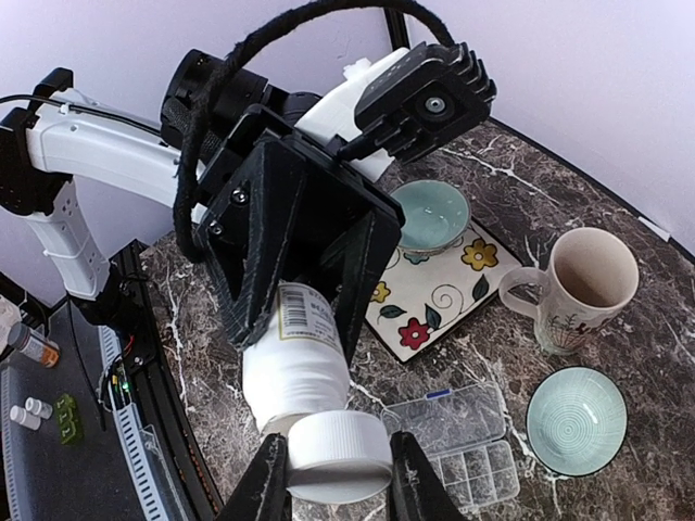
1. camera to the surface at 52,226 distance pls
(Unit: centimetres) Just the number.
32.7
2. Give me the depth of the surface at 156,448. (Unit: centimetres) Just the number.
43.4
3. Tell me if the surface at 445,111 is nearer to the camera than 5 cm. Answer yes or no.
No.
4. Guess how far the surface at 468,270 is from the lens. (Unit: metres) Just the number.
0.466
